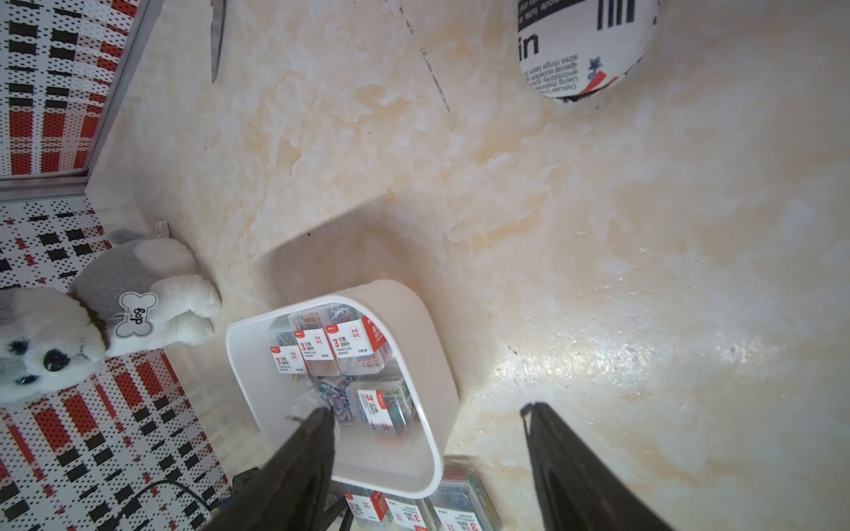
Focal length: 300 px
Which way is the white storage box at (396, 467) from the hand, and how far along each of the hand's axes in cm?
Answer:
Left by 2.8 cm; down by 18.0 cm; forward by 9.6 cm
